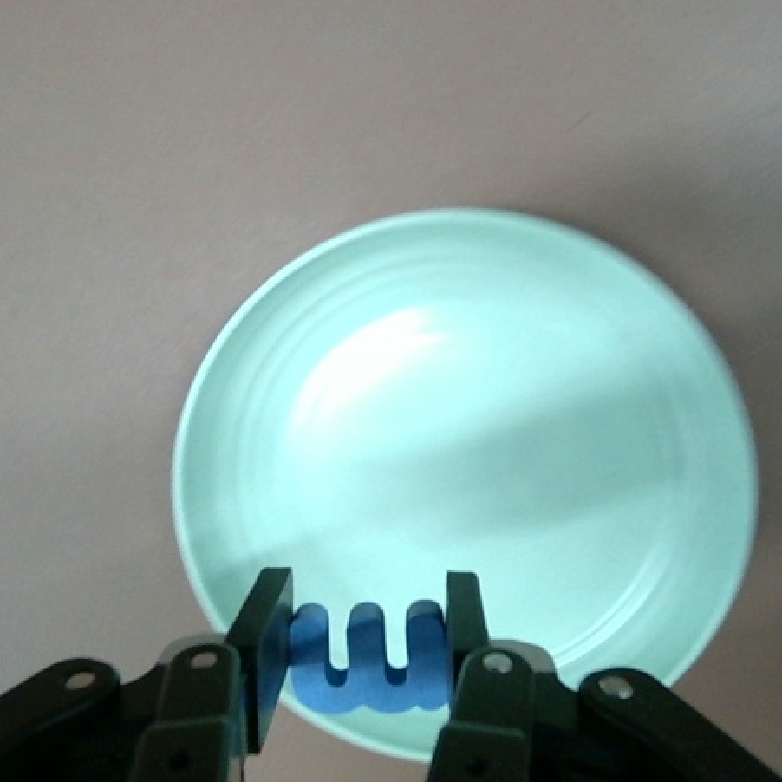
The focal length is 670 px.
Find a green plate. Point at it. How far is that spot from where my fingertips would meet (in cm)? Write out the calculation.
Where the fingertips would meet: at (367, 627), depth ~ 16.4 cm
Green plate: at (460, 391), depth ~ 24.6 cm
Forward = object depth - fingertip depth = 24.6 - 16.4 = 8.2 cm
Right of the fingertips ~ 2.9 cm
Down from the fingertips ~ -5.6 cm
Total distance = sqrt(forward**2 + right**2 + down**2) = sqrt(8.2**2 + 2.9**2 + (-5.6)**2) = 10.3 cm
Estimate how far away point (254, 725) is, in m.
0.126
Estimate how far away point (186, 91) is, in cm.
24.2
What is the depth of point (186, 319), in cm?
25.6
